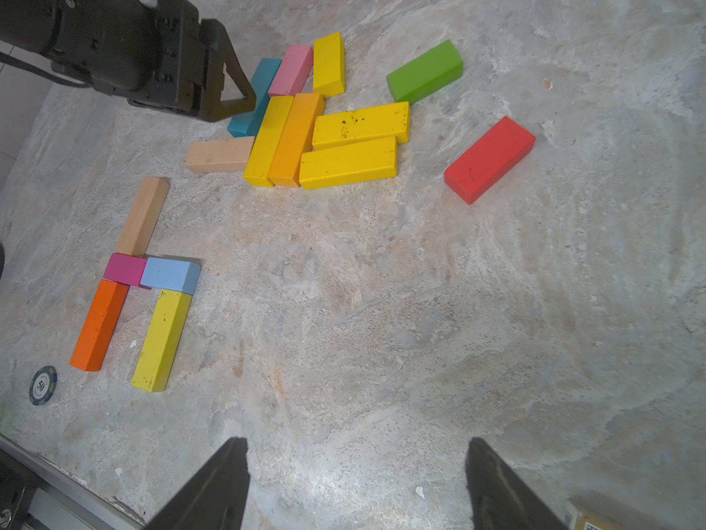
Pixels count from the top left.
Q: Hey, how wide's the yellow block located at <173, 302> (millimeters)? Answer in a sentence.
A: For the yellow block located at <173, 302>, the width is 32 millimeters.
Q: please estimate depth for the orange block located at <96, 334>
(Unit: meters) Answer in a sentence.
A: The camera is separated from the orange block located at <96, 334> by 0.313 meters.
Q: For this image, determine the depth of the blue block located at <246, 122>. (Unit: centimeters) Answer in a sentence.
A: The blue block located at <246, 122> has a depth from the camera of 32.2 centimeters.
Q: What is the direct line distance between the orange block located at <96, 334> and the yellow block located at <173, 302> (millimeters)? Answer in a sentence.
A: The orange block located at <96, 334> and the yellow block located at <173, 302> are 102 millimeters apart.
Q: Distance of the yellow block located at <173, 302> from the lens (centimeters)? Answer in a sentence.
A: The range from the camera to the yellow block located at <173, 302> is 29.0 centimeters.
